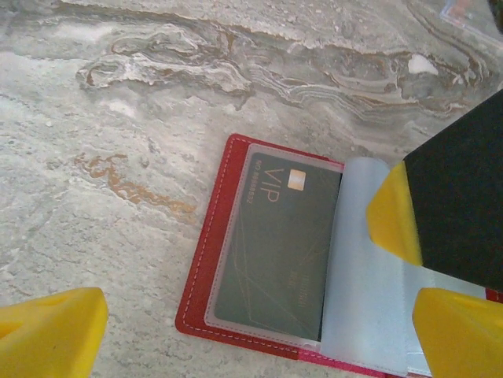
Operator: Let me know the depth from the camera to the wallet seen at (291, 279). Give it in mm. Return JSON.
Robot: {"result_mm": 150}
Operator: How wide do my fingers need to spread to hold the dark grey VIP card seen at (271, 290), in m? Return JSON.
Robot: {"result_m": 0.050}
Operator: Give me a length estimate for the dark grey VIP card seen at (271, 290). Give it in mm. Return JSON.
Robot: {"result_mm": 86}
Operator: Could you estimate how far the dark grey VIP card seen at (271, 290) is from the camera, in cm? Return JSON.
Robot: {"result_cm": 14.8}
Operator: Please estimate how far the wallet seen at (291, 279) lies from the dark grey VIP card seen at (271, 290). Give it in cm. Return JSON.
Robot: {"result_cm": 1.1}
